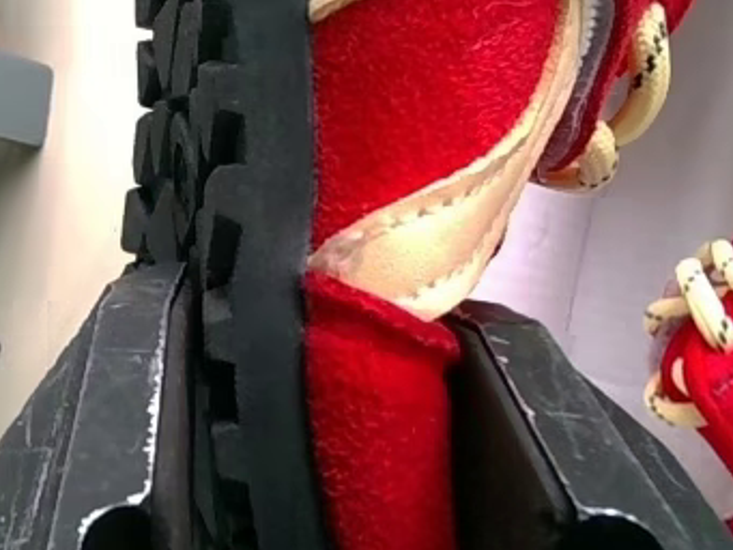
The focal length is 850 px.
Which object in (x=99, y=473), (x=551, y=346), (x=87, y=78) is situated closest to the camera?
(x=99, y=473)

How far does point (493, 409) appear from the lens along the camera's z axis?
0.074m

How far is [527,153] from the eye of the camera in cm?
8.4

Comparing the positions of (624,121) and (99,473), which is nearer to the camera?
(99,473)

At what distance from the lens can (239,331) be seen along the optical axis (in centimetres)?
7.3

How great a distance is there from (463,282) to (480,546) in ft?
0.078

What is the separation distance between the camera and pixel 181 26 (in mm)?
89

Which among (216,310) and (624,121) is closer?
(216,310)

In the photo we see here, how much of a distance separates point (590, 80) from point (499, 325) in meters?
0.026

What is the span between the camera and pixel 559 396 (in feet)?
0.244

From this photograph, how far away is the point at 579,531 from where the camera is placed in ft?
0.210

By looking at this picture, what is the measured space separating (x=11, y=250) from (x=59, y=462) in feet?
1.080

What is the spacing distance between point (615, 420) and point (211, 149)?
42 mm

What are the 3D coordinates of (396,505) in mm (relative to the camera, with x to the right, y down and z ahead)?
(2, 20, 75)

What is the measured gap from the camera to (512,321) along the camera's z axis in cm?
8.6

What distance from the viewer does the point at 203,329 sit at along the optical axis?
7.5cm

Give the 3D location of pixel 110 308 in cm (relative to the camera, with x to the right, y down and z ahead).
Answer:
(-2.5, 0.3, 8.0)

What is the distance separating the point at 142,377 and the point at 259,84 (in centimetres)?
2.9

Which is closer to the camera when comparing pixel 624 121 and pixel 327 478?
pixel 327 478

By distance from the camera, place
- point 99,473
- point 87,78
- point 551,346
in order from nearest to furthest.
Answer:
point 99,473, point 551,346, point 87,78

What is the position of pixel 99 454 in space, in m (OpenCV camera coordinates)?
(-0.019, 0.013, 0.060)

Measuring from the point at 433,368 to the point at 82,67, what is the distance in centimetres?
30.7

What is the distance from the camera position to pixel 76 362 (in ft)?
0.238
